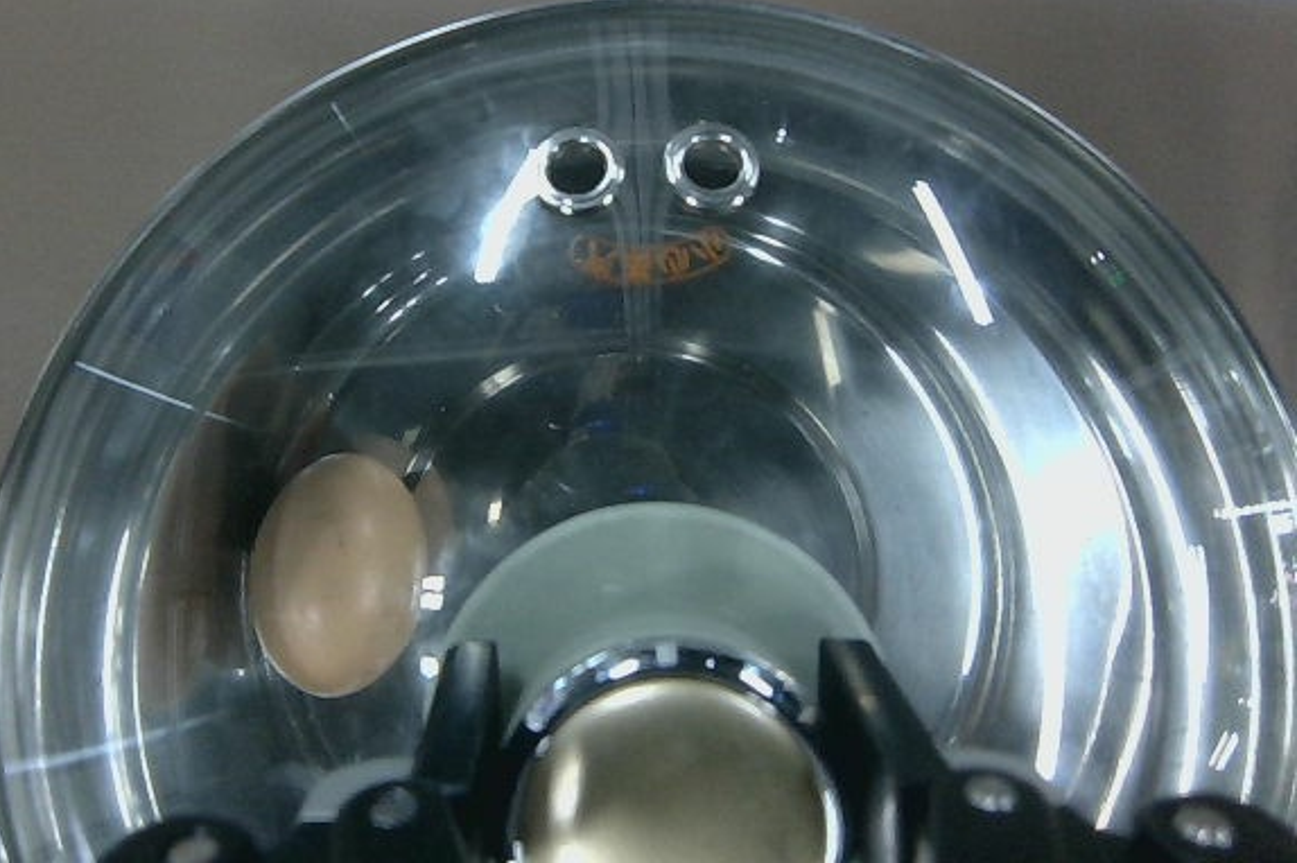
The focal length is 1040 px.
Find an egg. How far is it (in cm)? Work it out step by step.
Position in the image: (333, 574)
Edge pixels: (256, 539), (422, 592)
Apparent size = √((422 - 256)² + (592 - 539)²) = 174 px
Physical size ≈ 4.0 cm
Distance = focal length × physical size / apparent size = 1040 × 4.0 / 174 = 23.9 cm
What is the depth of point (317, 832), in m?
0.11
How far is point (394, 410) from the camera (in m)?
0.28
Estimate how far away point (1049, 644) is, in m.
0.25
